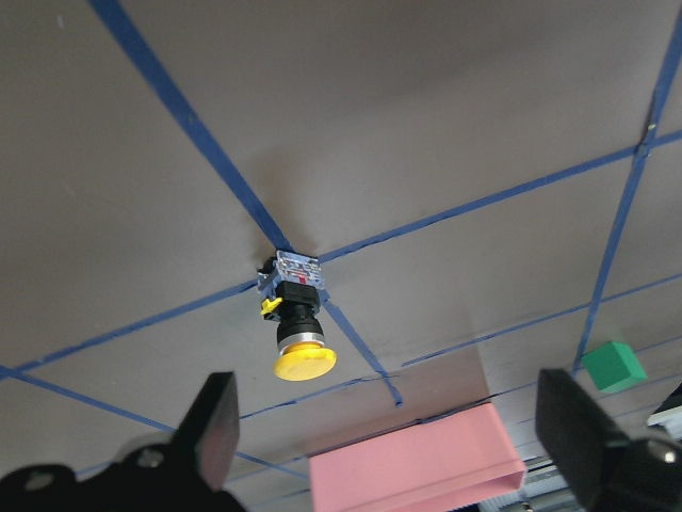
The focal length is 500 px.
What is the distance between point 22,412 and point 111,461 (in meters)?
0.195

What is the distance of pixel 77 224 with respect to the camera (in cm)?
27.3

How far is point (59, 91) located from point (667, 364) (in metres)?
0.854

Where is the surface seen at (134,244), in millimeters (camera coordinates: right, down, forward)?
(-128, -6, 296)

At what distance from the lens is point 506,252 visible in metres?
0.386

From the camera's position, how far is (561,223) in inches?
14.41

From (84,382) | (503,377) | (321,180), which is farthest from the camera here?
(503,377)

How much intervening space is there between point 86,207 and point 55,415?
1.047 ft

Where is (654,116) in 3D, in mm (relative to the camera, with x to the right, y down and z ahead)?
(177, -80, 288)

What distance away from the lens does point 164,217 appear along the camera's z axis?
28.1cm

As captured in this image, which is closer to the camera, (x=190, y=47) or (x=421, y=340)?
(x=190, y=47)

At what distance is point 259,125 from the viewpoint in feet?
0.788

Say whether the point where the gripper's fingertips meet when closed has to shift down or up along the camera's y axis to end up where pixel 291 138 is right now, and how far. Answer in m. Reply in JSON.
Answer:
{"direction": "up", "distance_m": 0.097}

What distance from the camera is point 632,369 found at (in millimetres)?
630

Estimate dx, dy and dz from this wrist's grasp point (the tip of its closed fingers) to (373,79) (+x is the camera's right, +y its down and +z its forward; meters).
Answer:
(0.000, -0.119, 0.071)

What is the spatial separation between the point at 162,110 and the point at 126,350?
0.812ft

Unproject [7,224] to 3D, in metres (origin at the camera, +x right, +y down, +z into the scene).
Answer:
(-0.182, -0.016, 0.264)

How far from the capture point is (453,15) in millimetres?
211

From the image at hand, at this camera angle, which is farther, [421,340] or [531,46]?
[421,340]

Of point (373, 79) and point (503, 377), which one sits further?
point (503, 377)

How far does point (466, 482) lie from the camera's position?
0.689 metres

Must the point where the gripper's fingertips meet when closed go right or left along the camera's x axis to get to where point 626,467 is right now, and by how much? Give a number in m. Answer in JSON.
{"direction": "right", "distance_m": 0.040}

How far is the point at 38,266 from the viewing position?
0.296 metres

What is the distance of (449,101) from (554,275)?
0.806ft

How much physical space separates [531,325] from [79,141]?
1.473ft

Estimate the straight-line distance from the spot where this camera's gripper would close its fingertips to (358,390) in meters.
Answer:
0.445

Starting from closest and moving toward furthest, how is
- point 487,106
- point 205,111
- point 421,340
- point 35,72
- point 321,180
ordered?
point 35,72
point 205,111
point 487,106
point 321,180
point 421,340
